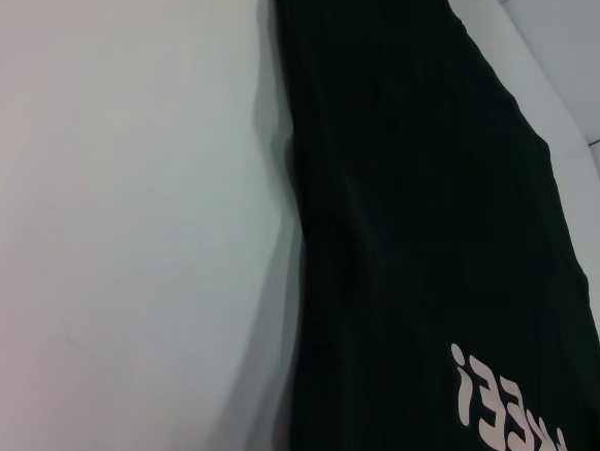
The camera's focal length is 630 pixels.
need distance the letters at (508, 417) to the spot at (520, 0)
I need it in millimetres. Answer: about 807 millimetres
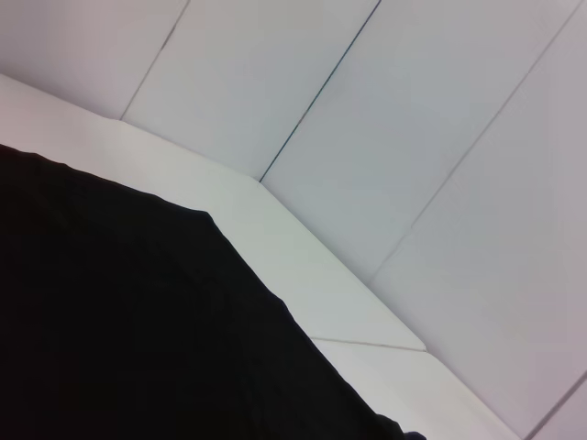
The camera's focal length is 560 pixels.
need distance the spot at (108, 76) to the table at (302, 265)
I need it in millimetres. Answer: about 462 millimetres
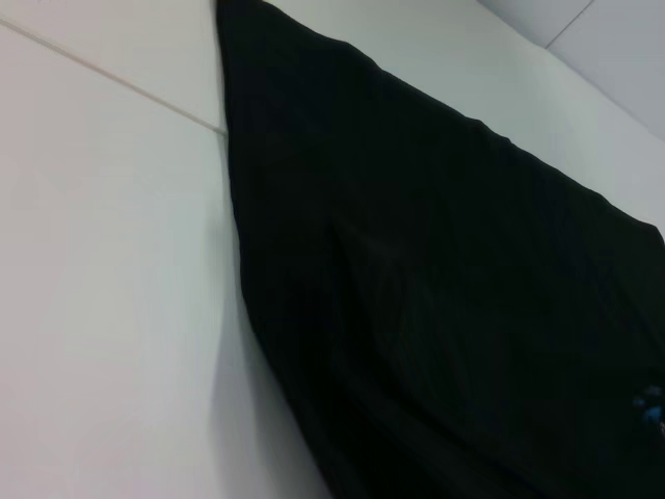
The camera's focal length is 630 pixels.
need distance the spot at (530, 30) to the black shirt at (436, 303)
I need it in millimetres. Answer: about 707 millimetres
